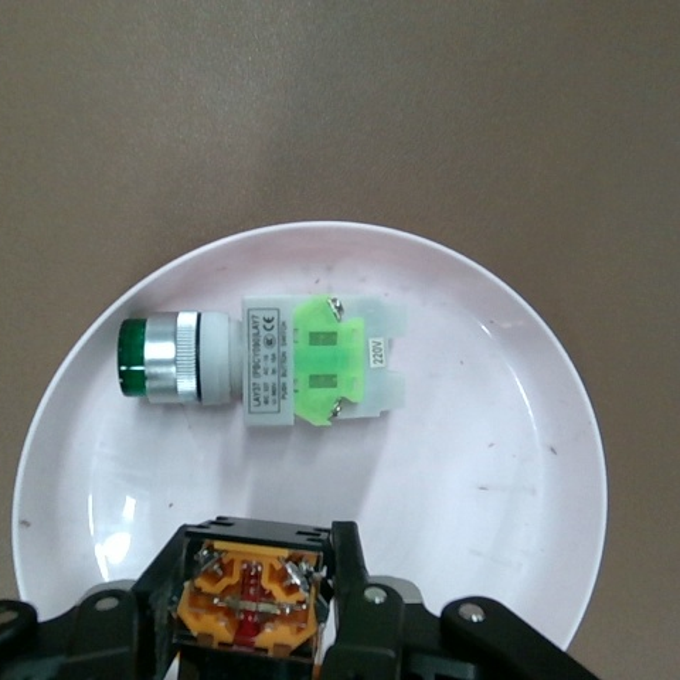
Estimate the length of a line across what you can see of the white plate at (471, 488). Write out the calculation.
Actual span ≈ 17.7 cm
Opposite edges: (37, 411), (600, 443)
Span in the image = √((600 - 37)² + (443 - 411)²) = 564 px
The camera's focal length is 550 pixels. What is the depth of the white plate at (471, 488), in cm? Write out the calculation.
Distance = focal length × actual span / span in the image = 550 × 17.7 / 564 = 17.3 cm
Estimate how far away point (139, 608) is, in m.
0.11
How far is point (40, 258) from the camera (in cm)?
17.1
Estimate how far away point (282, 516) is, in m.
0.18
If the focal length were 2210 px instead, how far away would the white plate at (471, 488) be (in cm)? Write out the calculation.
Distance = focal length × actual span / span in the image = 2210 × 17.7 / 564 = 69.4 cm
